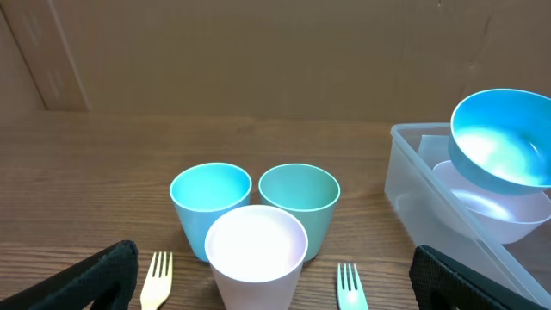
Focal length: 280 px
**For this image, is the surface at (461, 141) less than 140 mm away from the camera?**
nope

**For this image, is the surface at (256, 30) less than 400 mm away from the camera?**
nope

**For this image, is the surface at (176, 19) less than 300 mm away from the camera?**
nope

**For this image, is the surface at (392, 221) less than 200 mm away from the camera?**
nope

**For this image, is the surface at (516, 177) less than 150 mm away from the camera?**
nope

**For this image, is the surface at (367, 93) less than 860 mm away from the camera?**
yep

